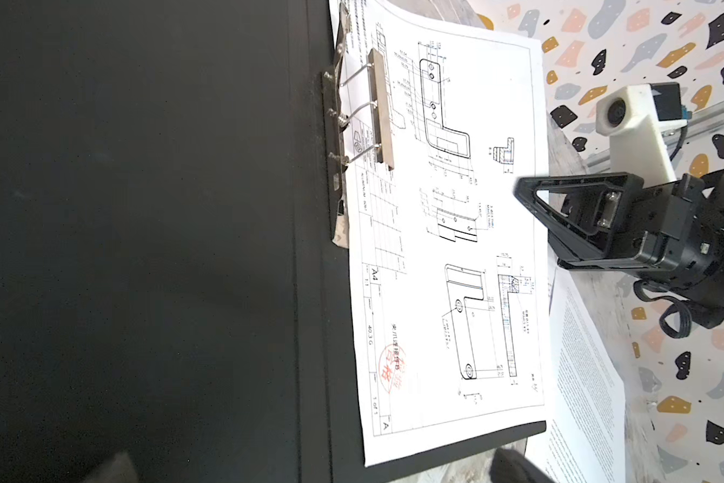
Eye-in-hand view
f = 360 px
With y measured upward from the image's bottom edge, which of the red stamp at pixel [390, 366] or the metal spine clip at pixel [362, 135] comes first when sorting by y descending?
The metal spine clip
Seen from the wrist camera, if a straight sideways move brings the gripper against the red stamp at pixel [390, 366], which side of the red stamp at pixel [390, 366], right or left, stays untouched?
Right
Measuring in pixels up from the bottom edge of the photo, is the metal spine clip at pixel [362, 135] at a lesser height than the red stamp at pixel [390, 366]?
No
